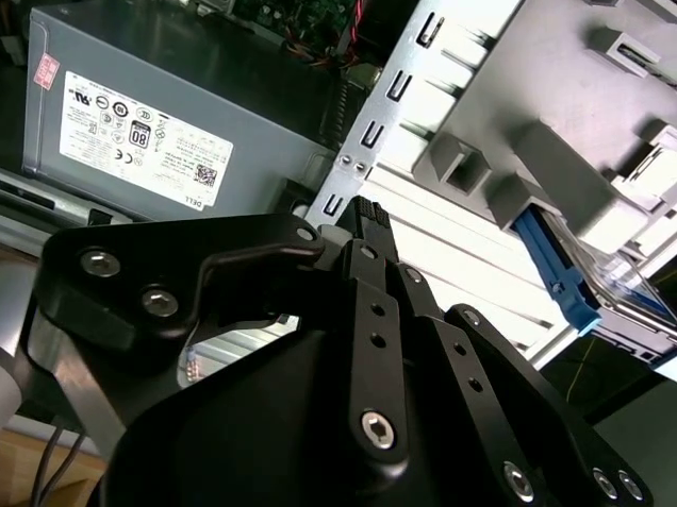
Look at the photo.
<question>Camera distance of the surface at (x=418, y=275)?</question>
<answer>0.13 m.</answer>
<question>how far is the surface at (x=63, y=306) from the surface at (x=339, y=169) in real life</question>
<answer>0.13 m.</answer>
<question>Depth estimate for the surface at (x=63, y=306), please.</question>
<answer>0.07 m.</answer>
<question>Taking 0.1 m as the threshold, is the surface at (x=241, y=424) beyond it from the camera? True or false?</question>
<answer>False.</answer>
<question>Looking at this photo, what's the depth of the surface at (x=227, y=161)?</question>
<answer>0.20 m.</answer>
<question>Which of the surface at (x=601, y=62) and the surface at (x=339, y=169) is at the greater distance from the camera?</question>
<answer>The surface at (x=601, y=62).</answer>
